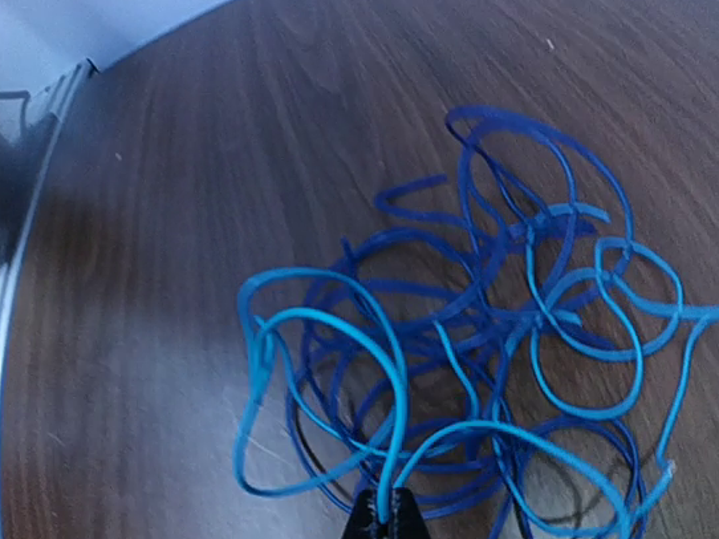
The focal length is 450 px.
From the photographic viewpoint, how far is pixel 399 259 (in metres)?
0.193

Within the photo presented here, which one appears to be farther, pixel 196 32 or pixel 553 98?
pixel 196 32

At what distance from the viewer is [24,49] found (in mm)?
417

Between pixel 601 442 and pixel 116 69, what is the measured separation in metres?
0.525

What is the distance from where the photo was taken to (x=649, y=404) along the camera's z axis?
0.438 feet

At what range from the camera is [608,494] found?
124mm

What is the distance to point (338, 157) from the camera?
234 millimetres

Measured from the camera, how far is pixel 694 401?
0.419 feet

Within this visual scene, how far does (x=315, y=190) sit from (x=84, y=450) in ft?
0.596

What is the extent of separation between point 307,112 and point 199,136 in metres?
0.080

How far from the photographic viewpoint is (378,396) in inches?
6.52

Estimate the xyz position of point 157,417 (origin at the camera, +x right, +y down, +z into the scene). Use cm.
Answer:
(-9.4, 6.8, 18.6)

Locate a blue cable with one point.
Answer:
(397, 478)

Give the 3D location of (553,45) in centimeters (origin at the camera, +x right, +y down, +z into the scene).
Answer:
(11.9, -13.9, 23.7)

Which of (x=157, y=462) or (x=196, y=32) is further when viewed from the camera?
(x=196, y=32)

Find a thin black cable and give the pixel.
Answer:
[569,511]

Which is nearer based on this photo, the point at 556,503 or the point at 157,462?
the point at 556,503

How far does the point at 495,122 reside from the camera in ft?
0.713

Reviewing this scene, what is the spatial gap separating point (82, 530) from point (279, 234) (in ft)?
0.595
